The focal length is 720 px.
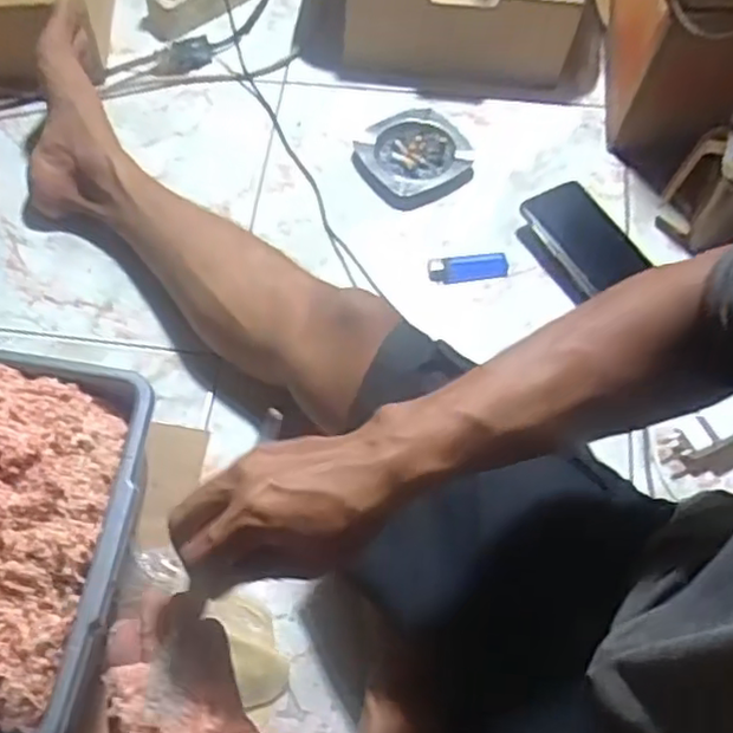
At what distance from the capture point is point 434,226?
2.801 ft

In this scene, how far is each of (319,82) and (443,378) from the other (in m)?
0.539

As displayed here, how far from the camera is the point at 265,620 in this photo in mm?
567

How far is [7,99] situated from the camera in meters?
0.926

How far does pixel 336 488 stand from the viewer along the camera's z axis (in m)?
0.378

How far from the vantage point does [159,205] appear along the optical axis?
75.9cm

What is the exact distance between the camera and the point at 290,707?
21.63 inches

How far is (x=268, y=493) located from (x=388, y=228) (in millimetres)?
523

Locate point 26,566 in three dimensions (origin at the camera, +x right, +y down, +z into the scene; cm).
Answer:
(-24.4, 14.3, 46.9)

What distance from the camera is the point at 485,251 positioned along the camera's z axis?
0.826m

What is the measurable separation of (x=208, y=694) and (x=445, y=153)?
27.23 inches

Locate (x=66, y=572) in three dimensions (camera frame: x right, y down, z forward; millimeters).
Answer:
(-215, 147, 472)

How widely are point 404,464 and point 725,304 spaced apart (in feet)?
0.575

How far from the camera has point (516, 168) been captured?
0.916m

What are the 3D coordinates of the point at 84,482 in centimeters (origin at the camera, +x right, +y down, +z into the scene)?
(-21.5, 9.0, 51.7)

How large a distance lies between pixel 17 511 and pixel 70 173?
44.0cm

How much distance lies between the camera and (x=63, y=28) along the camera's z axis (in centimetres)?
84.5
